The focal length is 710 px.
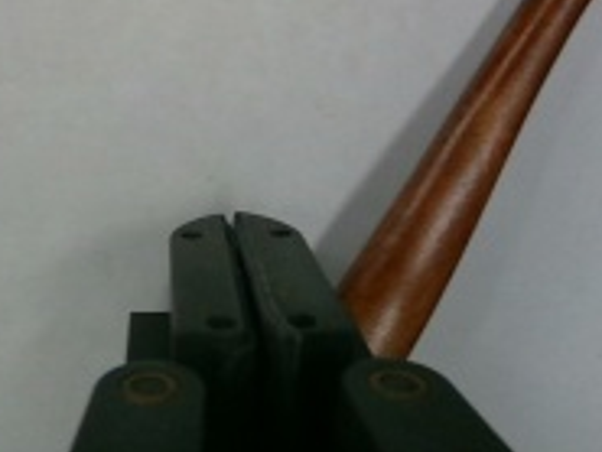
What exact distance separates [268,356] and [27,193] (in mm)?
50

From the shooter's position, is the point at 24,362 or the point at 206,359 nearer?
the point at 206,359

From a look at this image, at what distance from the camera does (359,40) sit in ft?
0.381

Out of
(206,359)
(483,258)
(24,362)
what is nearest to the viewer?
(206,359)

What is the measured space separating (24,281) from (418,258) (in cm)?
5.8

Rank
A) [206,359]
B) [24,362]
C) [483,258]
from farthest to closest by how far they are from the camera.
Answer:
[483,258]
[24,362]
[206,359]

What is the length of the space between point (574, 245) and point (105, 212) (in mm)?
78

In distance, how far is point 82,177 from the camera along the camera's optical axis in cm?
10.4

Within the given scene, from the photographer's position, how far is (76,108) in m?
0.104

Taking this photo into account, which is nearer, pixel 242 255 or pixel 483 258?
pixel 242 255

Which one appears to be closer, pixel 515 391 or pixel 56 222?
pixel 56 222

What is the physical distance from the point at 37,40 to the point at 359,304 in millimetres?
61

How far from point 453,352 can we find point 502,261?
0.67 inches

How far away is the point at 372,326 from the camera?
3.98 inches

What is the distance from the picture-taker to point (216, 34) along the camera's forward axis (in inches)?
4.31

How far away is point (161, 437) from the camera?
0.059 m

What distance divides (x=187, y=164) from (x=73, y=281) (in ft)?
0.083

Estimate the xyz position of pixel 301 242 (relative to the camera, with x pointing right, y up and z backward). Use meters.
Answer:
(0.000, -0.002, -0.092)

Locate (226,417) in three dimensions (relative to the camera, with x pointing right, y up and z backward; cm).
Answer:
(-0.8, -2.0, -7.2)

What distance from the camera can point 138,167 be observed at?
10.7 cm

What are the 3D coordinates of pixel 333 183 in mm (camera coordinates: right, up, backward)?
(5, 7, -116)

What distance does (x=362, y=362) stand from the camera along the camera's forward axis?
73 millimetres

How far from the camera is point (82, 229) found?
0.105 m
